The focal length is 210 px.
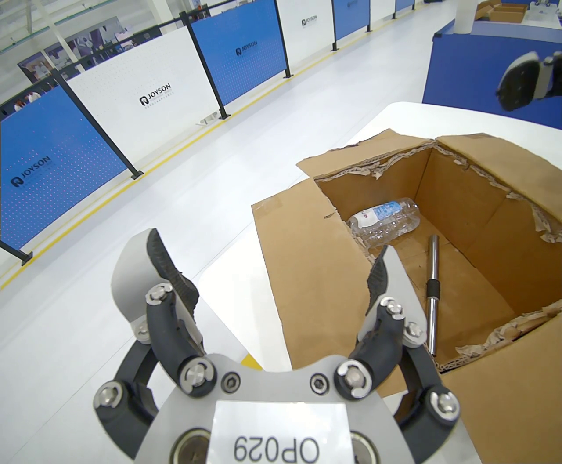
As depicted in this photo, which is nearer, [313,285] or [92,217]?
[313,285]

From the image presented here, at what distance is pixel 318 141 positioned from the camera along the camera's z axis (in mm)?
1892

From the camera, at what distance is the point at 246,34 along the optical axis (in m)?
2.52

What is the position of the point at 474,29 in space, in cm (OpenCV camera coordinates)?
(83.2, -83.7, 73.1)

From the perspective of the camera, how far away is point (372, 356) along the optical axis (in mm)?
66

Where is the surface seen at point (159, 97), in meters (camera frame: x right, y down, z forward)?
(-1.200, -1.481, 2.198)

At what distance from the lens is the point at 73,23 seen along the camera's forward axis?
3.66 m

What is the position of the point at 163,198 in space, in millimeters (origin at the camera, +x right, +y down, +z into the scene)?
(-1000, -338, 1945)

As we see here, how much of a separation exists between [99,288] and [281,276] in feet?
5.82

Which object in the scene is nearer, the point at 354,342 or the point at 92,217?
the point at 354,342

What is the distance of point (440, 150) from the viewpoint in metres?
0.34

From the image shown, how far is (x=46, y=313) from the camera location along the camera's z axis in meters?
1.44

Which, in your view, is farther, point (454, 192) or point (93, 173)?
point (93, 173)

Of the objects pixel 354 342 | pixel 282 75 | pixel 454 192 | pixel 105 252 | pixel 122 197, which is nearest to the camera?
pixel 354 342

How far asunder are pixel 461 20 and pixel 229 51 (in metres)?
2.60

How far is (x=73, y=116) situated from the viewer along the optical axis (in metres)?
1.79

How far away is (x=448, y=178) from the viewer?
1.132 ft

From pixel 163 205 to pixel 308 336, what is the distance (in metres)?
1.97

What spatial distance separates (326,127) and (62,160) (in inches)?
99.79

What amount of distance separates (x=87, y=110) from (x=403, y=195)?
104.83 inches

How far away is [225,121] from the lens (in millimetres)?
2701

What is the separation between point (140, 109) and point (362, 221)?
104.27 inches

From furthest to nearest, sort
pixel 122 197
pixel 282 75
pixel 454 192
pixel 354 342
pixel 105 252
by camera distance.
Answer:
pixel 282 75, pixel 122 197, pixel 105 252, pixel 454 192, pixel 354 342
